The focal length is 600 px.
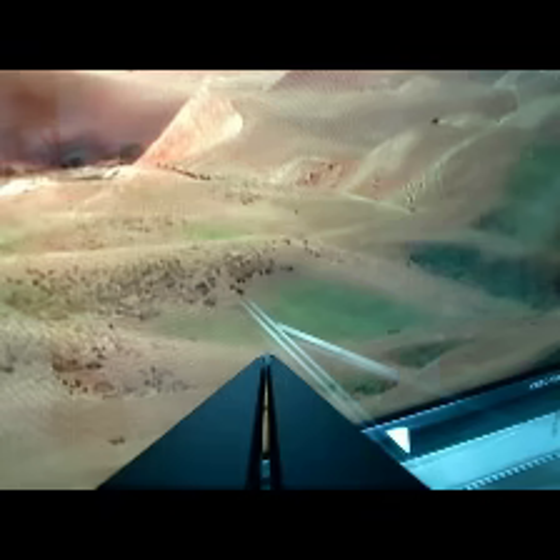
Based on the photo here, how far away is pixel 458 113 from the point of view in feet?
1.070

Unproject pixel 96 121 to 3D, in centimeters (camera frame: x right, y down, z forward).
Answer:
(-7.6, -7.8, 27.6)

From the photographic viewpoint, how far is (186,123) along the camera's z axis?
11.30 inches

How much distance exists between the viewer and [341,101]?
1.012 ft

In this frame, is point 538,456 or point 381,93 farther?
point 538,456

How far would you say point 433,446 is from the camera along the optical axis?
41.8 centimetres

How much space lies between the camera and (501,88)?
332mm

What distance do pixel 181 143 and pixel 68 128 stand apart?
5.1 cm

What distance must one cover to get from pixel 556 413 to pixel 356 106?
0.285m

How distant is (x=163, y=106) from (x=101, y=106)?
29mm

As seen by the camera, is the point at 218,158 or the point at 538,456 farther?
the point at 538,456

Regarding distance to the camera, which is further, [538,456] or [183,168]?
[538,456]

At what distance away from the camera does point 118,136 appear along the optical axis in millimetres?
280

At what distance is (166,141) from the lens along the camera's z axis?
0.934 ft

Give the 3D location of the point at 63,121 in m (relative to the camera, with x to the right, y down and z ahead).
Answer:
(-0.089, -0.077, 0.272)

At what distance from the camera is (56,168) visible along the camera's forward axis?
0.276m

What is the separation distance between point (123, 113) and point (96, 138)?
0.057ft

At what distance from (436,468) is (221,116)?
0.290 m

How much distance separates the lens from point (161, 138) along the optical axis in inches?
11.19

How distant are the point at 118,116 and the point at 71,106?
0.069 ft

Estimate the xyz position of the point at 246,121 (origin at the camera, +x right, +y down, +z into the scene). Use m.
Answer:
(-0.007, -0.083, 0.296)
